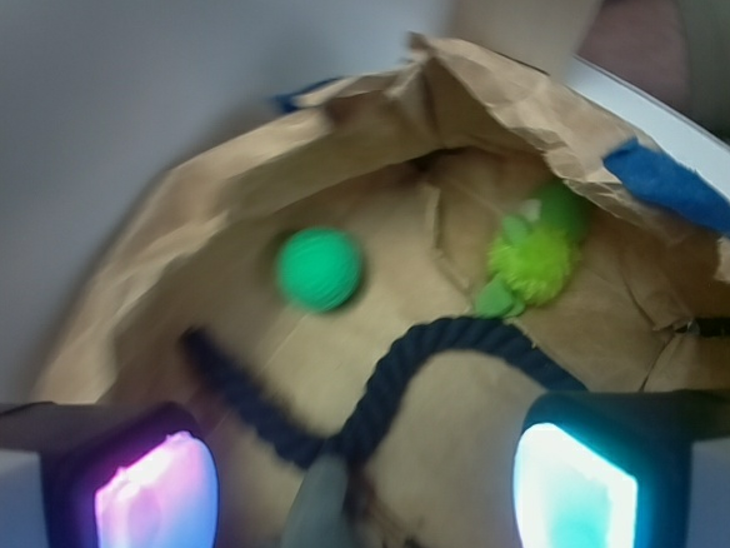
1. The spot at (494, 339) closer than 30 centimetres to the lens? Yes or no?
yes
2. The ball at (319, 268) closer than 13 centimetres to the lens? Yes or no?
no
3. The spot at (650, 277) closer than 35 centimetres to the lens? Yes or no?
yes
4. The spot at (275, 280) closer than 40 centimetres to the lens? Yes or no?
yes
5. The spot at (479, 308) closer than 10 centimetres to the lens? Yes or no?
no
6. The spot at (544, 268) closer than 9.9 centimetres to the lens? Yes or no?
no
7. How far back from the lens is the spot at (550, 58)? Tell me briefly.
In this image, the depth of the spot at (550, 58) is roughly 23.2 centimetres.
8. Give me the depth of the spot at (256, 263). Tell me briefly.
The estimated depth of the spot at (256, 263) from the camera is 20.4 centimetres.
